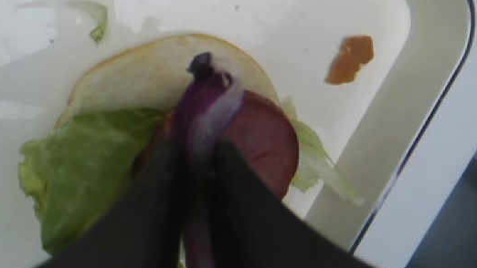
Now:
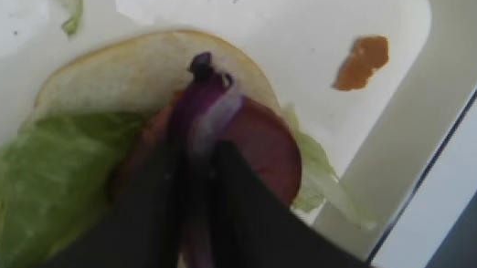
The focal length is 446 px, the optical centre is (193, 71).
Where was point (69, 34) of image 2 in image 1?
[97, 40]
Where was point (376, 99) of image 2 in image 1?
[364, 92]
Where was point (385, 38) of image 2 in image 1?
[369, 37]
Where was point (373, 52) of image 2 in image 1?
[359, 50]
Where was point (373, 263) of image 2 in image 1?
[367, 241]
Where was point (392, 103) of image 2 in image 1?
[378, 95]
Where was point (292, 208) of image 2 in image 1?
[290, 188]
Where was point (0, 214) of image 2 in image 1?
[44, 195]
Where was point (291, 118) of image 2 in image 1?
[289, 108]
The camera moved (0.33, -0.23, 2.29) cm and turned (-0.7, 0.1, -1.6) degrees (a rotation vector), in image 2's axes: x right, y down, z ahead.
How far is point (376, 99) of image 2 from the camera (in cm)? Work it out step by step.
Same point in image 1: (364, 92)
Lens distortion: small
Corrected for the turn = (364, 92) rotated by (0.7, -0.1, 1.6) degrees = (362, 91)
Shift in x = 362 - 376 = -14 px
Pixels from centre = 362 - 193 = 169 px
Depth = (focal length * move right - pixels from centre * move ahead) / shift = (446 * 0.33 - 169 * 2.29) / (-14) = (147.18 - 387.01) / (-14) = -239.83 / (-14) = 17.1 cm
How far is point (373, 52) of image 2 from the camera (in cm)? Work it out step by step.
Same point in image 1: (359, 50)
Lens distortion: small
Corrected for the turn = (359, 50) rotated by (0.7, -0.1, 1.6) degrees = (359, 49)
Shift in x = 359 - 373 = -14 px
Pixels from centre = 359 - 193 = 166 px
Depth = (focal length * move right - pixels from centre * move ahead) / shift = (446 * 0.33 - 166 * 2.29) / (-14) = (147.18 - 380.14) / (-14) = -232.96 / (-14) = 16.6 cm
